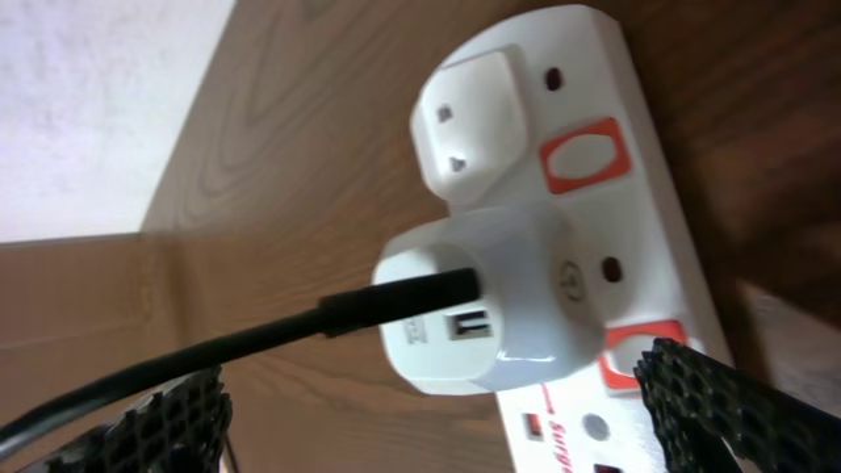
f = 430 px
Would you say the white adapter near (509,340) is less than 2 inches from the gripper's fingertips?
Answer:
yep
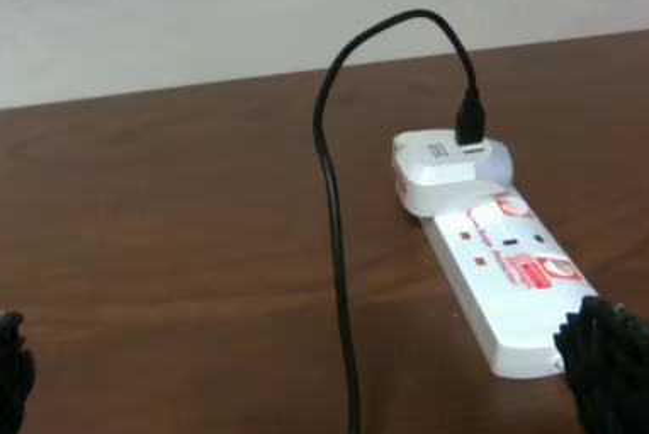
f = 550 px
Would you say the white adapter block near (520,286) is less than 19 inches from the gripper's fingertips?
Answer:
yep
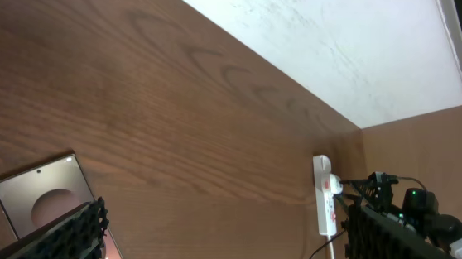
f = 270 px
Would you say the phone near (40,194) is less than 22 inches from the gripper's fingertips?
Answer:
yep
